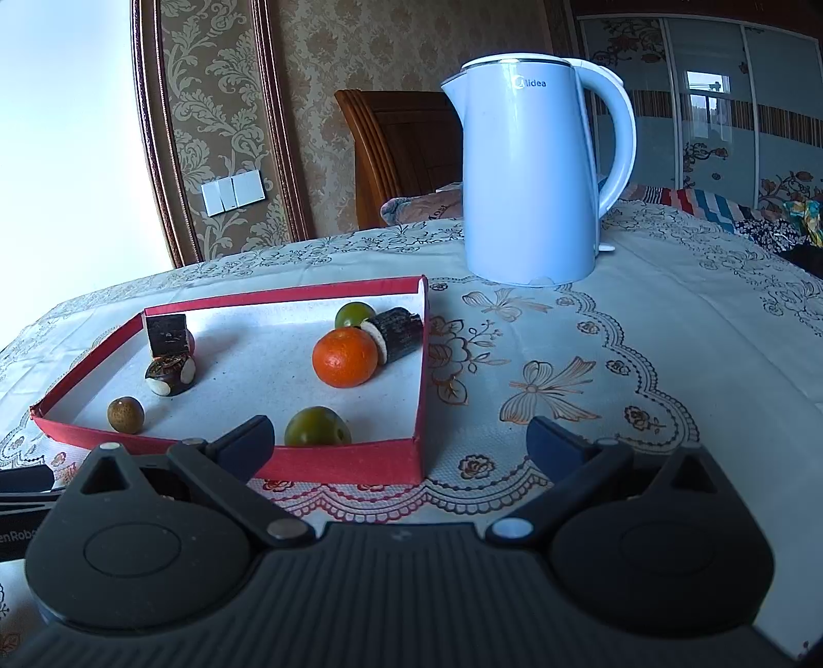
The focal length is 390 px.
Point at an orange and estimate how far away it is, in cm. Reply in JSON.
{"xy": [344, 358], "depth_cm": 23.9}
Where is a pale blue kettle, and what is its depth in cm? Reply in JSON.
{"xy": [535, 207], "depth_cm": 33.7}
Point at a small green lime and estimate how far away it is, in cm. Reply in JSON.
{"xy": [315, 425], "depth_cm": 17.8}
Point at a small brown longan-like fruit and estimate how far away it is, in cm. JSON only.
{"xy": [124, 413], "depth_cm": 21.3}
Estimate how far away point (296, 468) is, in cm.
17.5
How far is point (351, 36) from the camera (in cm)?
107.3
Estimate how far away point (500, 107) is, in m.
0.309
